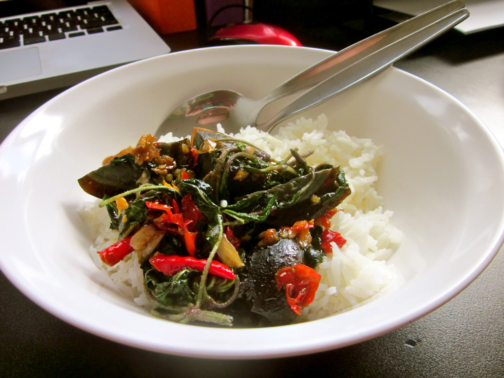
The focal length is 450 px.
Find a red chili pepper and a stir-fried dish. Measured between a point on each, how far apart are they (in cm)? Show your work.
Red chili pepper: at (190, 264), depth: about 18.7 cm
Stir-fried dish: at (219, 225), depth: about 19.4 cm
Gap in the image plane: about 1.9 cm
Depth gap = 19.4 - 18.7 = 0.7 cm
Total distance = sqrt(gap in the image plane^2 + depth gap^2) = sqrt(1.9^2 + 0.7^2) = 2.0 cm
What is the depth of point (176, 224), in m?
0.198
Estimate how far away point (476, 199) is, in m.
0.186
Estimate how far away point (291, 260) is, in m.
0.188
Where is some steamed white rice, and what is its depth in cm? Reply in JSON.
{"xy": [353, 223], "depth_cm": 22.0}
